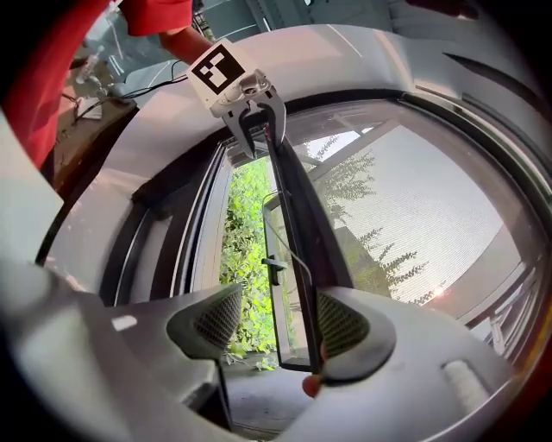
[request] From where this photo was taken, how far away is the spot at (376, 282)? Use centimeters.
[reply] 27.5
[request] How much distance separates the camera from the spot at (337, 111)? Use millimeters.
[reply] 337
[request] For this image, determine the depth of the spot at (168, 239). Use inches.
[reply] 8.6
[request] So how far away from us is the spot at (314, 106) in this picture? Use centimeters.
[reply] 32.8
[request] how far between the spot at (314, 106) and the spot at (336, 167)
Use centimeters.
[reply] 25.3
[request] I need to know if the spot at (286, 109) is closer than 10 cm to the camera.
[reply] No.
